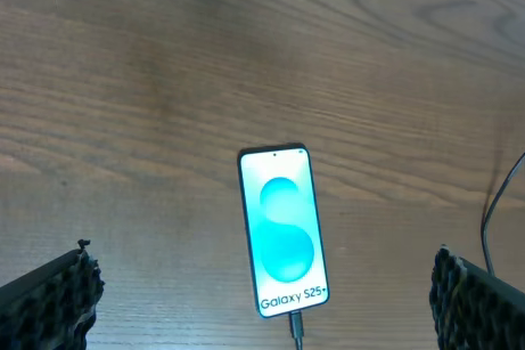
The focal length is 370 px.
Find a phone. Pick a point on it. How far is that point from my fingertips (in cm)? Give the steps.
Where the fingertips would meet: pixel (265, 276), depth ~ 9.5 cm
Phone: pixel (275, 167), depth ~ 36.9 cm
Forward = object depth - fingertip depth = 36.9 - 9.5 = 27.4 cm
Right of the fingertips ~ 0.6 cm
Down from the fingertips ~ -1.2 cm
Total distance = sqrt(forward**2 + right**2 + down**2) = sqrt(27.4**2 + 0.6**2 + (-1.2)**2) = 27.4 cm
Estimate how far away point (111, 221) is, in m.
0.320
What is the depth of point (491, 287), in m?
0.079
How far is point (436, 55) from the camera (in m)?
0.476
